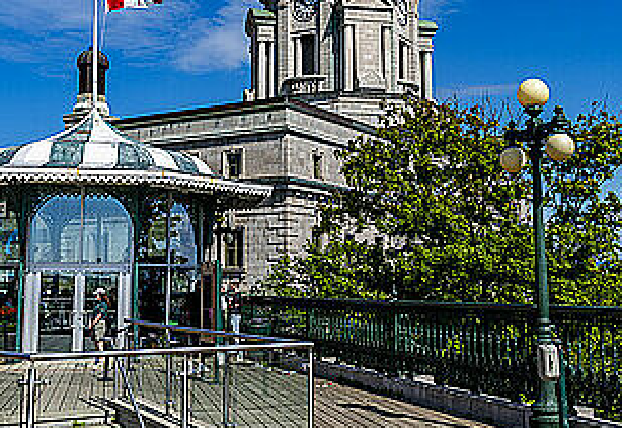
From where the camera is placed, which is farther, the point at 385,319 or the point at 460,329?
the point at 385,319

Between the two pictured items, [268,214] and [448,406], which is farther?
[268,214]

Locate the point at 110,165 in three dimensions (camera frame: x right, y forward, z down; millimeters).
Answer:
(-3763, 15933, -919)

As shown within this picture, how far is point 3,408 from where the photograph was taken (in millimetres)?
7696

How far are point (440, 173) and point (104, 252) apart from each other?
12444 millimetres

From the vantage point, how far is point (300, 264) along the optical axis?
30478 millimetres

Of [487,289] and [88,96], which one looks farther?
[88,96]

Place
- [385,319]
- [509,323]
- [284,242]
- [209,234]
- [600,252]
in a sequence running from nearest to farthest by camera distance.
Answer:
1. [509,323]
2. [385,319]
3. [209,234]
4. [600,252]
5. [284,242]

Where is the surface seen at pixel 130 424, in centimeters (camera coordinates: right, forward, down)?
(-194, 931, 225)

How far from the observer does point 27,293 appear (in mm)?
15431

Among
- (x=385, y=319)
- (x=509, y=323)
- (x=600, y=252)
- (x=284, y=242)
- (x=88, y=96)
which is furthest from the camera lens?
(x=88, y=96)

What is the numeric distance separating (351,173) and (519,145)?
17115 mm

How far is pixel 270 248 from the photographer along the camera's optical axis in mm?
43146

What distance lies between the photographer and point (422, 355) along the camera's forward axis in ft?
43.6

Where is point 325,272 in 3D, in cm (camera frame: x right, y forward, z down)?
(45, 2703, 184)

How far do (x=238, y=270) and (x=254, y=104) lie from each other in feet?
28.8

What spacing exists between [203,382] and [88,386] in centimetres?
147

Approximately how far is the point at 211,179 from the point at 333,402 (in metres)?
5.54

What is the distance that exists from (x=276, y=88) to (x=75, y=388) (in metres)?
53.8

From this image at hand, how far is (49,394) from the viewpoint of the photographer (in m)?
7.52

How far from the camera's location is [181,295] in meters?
16.8

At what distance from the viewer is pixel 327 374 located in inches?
634

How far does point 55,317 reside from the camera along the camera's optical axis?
15.7 m
